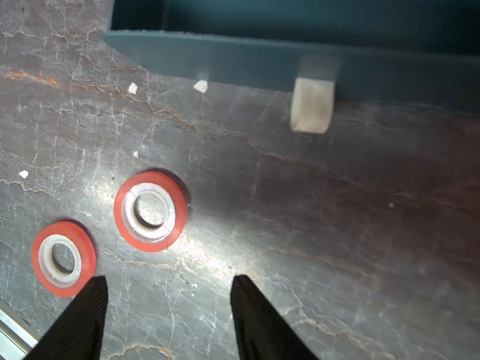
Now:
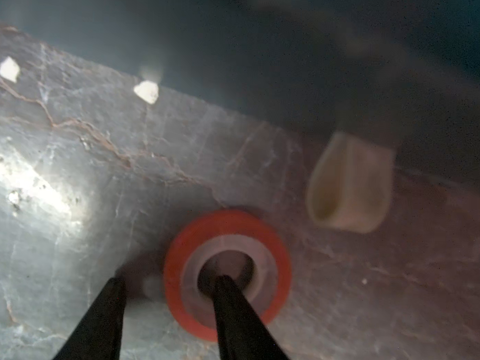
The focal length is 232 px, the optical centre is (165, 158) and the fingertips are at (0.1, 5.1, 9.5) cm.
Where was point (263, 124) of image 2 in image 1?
[277, 92]
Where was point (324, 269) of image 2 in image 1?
[348, 194]
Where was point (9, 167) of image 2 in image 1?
[134, 137]
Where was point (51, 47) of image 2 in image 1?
[151, 73]
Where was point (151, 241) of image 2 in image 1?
[211, 176]
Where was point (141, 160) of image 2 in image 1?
[201, 126]
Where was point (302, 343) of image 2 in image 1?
[340, 258]
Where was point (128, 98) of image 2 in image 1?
[191, 92]
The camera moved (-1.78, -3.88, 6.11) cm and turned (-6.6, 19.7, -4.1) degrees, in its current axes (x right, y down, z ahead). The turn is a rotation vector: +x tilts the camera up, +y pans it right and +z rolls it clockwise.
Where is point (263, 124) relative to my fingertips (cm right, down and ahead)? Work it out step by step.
Match in image 1: (277, 92)
Lens distortion: small
With the camera's turn undone = (277, 92) rotated by (6.6, -19.7, 4.1) degrees = (197, 75)
Parallax in x = 197 - 263 = -66 px
Pixels from centre = 197 - 165 = 32 px
Depth = (focal length * move right - pixels from centre * move ahead) / parallax = (232 * (-1.78) - 32 * 6.11) / (-66) = (-412.96 - 195.52) / (-66) = -608.48 / (-66) = 9.2 cm
Right of the camera = (x - centre x) * depth / focal length = (263 - 165) * 9.2 / 232 = 3.9 cm
Down from the camera = (y - centre y) * depth / focal length = (124 - 158) * 9.2 / 232 = -1.3 cm
From the fingertips = (right, down, depth) - fingertips = (3.9, -1.3, 9.2) - (0.1, 5.1, 9.5) = (3.8, -6.4, -0.3) cm
Is that point where the fingertips would close? no
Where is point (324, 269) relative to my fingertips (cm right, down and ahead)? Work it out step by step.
Match in image 1: (348, 194)
Lens distortion: small
With the camera's turn undone = (348, 194) rotated by (6.6, -19.7, 4.1) degrees = (240, 171)
Parallax in y = 171 - 269 = -98 px
Pixels from centre = 171 - 158 = 13 px
Depth = (focal length * move down - pixels from centre * move ahead) / parallax = (232 * (-3.88) - 13 * 6.11) / (-98) = (-900.16 - 79.43) / (-98) = -979.59 / (-98) = 10.0 cm
Right of the camera: about 6.9 cm
Down from the camera: about 4.5 cm
From the fingertips = (right, down, depth) - fingertips = (6.9, 4.5, 10.0) - (0.1, 5.1, 9.5) = (6.8, -0.6, 0.5) cm
Is that point where the fingertips would close? no
